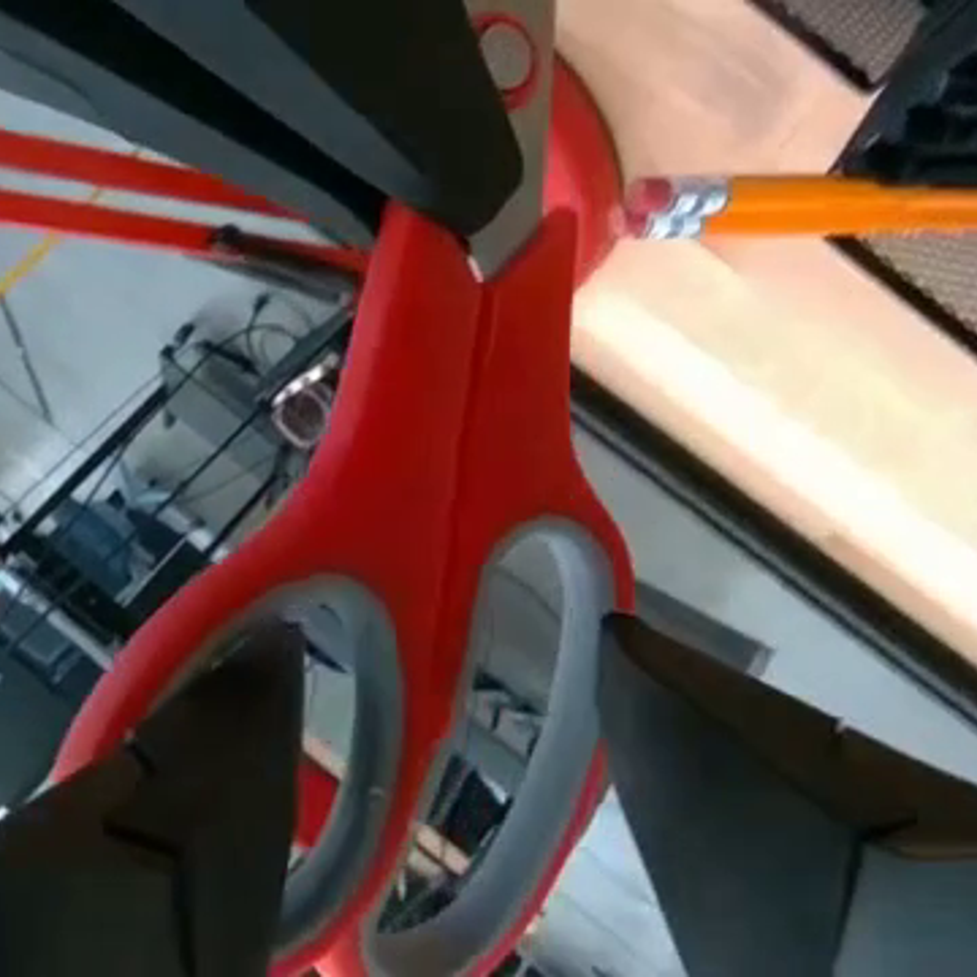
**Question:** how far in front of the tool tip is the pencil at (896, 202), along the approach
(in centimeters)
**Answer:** 9.5

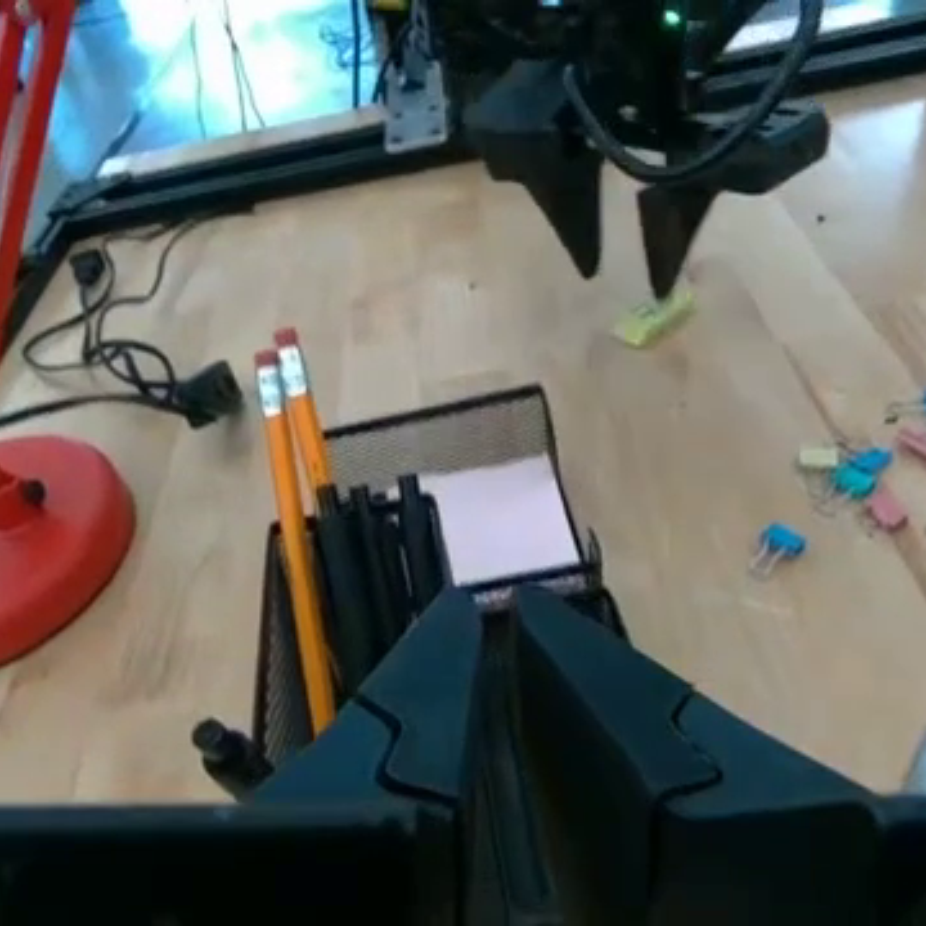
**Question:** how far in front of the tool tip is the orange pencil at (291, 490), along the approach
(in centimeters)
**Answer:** 12.8

